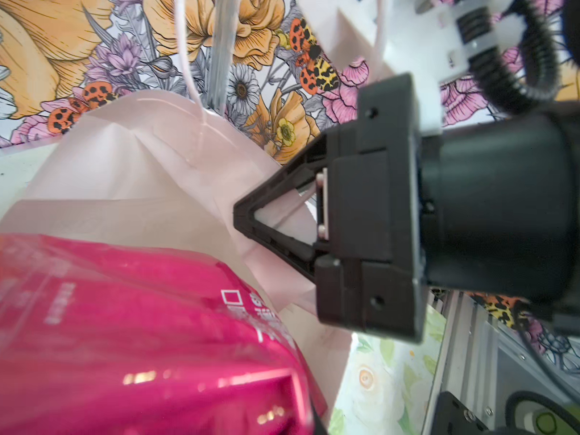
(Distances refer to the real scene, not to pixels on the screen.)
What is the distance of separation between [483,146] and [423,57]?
0.04 meters

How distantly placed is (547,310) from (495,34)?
3.45 inches

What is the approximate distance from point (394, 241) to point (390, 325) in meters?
0.02

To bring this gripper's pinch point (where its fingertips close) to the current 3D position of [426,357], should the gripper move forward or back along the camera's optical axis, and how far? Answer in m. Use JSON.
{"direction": "forward", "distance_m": 0.315}

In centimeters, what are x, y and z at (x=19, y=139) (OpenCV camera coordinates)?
(-48.7, -13.1, 39.8)

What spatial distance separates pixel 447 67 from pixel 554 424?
53.0 cm

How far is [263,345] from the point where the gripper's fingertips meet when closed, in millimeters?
17

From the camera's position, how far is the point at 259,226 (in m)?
0.14

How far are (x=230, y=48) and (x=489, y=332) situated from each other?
79.6cm

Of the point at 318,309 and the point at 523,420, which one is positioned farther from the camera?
the point at 523,420

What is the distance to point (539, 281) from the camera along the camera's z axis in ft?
0.24

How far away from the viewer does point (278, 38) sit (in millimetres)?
520

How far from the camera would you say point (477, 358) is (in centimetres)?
44.2

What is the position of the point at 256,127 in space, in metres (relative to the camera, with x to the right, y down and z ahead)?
(-0.096, -0.235, 0.667)

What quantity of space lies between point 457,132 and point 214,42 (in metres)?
0.68

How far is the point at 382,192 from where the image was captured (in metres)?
0.07

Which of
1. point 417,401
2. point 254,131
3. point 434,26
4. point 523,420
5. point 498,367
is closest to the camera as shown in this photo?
point 434,26

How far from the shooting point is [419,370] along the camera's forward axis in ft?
1.29

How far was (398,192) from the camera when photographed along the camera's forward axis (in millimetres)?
63

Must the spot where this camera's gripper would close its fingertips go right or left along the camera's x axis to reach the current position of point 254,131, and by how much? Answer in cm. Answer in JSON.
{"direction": "left", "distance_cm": 9.6}

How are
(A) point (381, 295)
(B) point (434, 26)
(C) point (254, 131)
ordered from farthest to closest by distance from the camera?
(C) point (254, 131) > (B) point (434, 26) > (A) point (381, 295)

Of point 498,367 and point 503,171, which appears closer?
point 503,171

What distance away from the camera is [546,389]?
0.45 m

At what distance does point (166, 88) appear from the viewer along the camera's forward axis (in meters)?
0.57

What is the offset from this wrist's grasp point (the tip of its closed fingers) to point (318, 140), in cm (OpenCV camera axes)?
(2.0, -7.9, 1.0)

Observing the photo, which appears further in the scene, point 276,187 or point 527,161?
point 276,187

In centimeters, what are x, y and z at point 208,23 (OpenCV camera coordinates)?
(-19.4, -42.7, 54.7)
